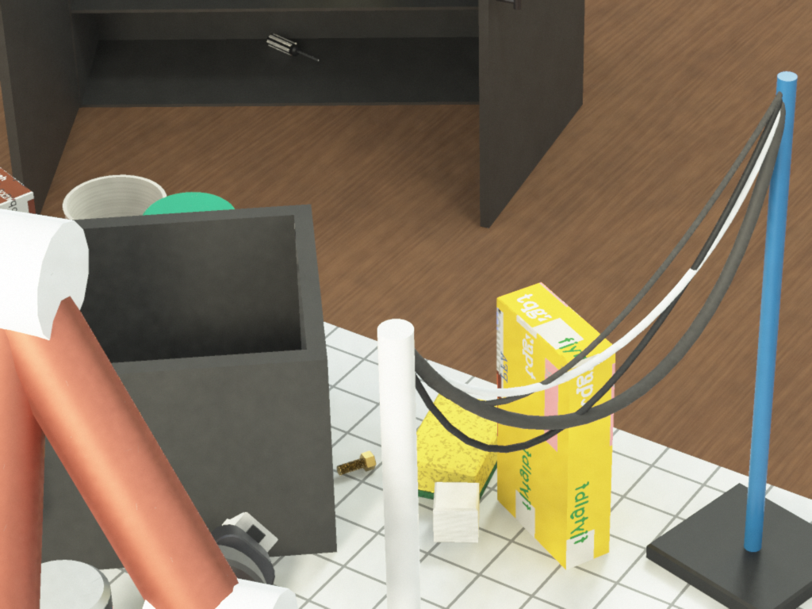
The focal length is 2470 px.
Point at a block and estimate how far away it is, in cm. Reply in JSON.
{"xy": [456, 512], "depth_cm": 175.9}
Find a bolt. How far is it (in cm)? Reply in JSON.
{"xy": [355, 465], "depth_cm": 184.0}
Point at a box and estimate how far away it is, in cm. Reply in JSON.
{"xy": [576, 458], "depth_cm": 169.5}
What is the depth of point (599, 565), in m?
1.752
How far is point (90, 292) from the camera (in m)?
1.850
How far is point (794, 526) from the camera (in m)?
1.759
